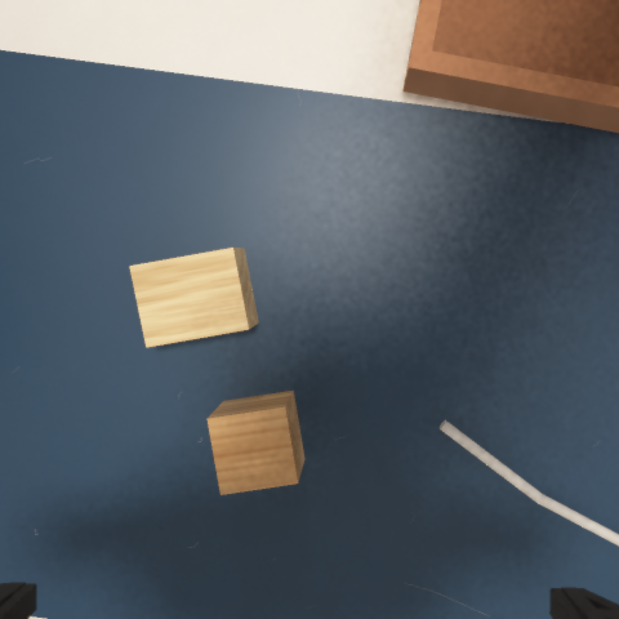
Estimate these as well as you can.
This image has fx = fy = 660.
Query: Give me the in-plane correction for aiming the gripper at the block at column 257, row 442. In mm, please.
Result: Go 23 mm left and 6 mm up.
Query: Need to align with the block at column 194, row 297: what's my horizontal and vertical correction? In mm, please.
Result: Move 47 mm left and 61 mm up to align with the block at column 194, row 297.
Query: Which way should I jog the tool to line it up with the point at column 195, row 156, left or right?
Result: Easy: left.
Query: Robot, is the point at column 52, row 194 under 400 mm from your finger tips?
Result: Yep
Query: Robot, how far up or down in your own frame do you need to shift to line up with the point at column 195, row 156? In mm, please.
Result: Estimate: 119 mm up.
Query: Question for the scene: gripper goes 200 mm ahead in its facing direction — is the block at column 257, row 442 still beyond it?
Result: Nope
